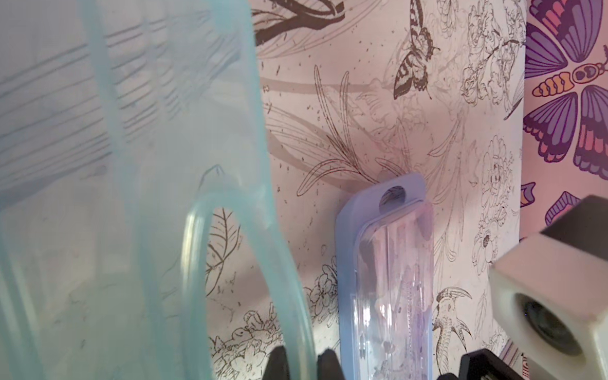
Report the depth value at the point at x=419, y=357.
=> 11.5 in.
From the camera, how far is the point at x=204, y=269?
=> 6.4 in.
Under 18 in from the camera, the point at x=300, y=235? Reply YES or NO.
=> YES.
